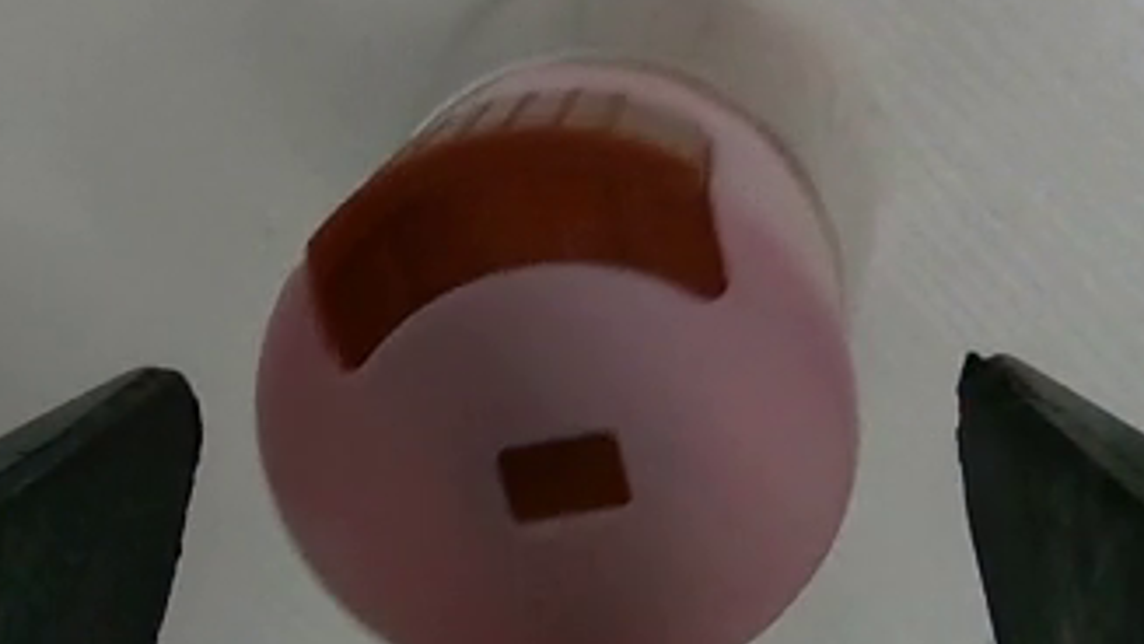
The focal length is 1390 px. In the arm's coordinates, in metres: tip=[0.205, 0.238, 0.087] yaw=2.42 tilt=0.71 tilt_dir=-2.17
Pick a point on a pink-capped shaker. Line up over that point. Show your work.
Pink-capped shaker: at (554, 449)
Where the gripper would land: (574, 391)
Error right in the picture ≈ 0.004 m
Error up in the picture ≈ 0.009 m (as if seen from straight overhead; perspective puts the point's pixel below the landing spot)
Picture right, in the arm's axes = (cos(yaw), sin(yaw)) = (cos(2.42), sin(2.42)) = (-0.751, 0.661)
Picture up, in the arm's axes = (-sin(yaw), cos(yaw)) = (-0.661, -0.751)
Move = error right × picture right + error up × picture up = 0.004 × (-0.751, 0.661) + 0.009 × (-0.661, -0.751) = (-0.009, -0.004) m
Target = tip + move = (0.205, 0.238) + (-0.009, -0.004) = (0.196, 0.234) m
Distance to move = √((-0.009)² + (-0.004)²) = 0.010 m
Lined up already (within 0.02 m)? 0.010 < 0.02, so yes
